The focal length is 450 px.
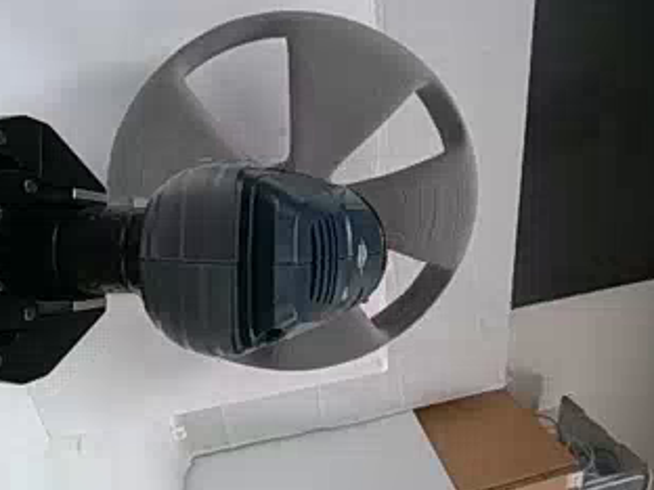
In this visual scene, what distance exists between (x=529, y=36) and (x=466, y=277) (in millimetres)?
599

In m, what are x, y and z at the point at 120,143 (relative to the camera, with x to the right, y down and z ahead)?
(-0.151, -0.074, 0.318)

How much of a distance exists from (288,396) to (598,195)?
1032 mm

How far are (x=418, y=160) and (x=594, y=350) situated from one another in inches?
39.45

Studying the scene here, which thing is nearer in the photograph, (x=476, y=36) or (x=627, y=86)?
(x=476, y=36)

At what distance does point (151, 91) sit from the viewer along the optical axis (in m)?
0.31

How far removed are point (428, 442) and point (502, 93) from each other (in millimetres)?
931

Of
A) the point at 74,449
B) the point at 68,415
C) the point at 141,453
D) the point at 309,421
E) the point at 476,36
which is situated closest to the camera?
the point at 68,415

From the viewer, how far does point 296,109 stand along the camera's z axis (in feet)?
1.05

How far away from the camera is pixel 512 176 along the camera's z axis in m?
1.19

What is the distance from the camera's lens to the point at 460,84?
1.07m

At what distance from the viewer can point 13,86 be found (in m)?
0.36

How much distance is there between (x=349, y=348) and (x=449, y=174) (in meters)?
0.16

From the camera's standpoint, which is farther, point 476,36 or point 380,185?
point 476,36

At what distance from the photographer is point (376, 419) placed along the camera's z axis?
133.7cm

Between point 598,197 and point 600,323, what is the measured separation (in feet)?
1.50

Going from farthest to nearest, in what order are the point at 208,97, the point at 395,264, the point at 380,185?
the point at 395,264 → the point at 208,97 → the point at 380,185

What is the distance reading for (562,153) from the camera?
124.4 cm

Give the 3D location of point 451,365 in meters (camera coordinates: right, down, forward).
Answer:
(0.358, 0.350, 1.347)

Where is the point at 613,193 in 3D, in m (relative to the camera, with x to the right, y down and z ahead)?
(0.804, -0.145, 1.350)

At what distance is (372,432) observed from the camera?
129.9cm

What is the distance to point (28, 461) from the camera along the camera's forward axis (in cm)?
43.1

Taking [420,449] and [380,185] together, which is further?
[420,449]
